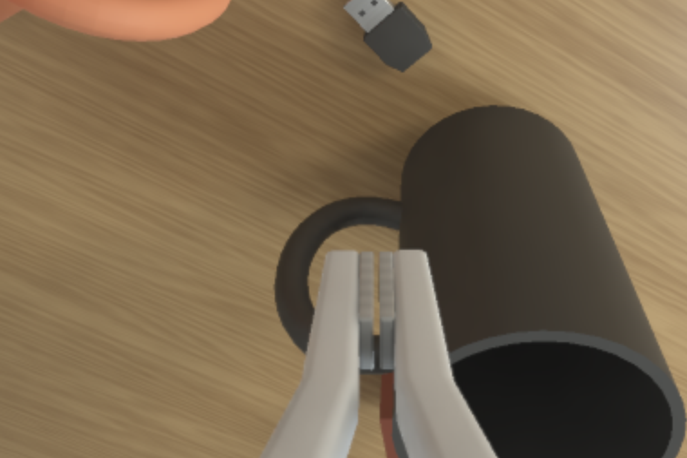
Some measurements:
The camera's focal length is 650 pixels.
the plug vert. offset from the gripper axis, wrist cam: up 1.2cm
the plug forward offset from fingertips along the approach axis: 10.7cm
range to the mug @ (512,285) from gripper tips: 4.0cm
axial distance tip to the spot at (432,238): 4.7cm
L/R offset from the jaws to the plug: right 0.5cm
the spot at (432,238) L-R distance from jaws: right 1.6cm
